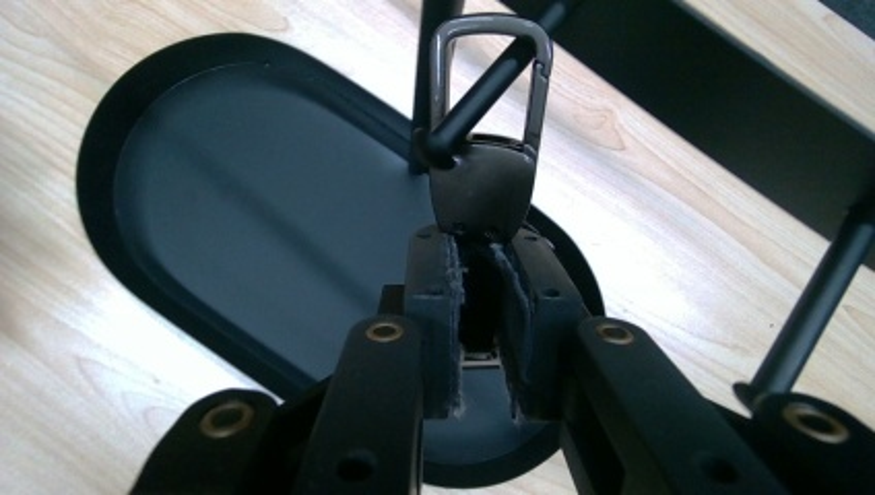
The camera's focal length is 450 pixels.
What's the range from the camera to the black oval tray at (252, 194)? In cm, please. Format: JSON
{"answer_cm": 26}

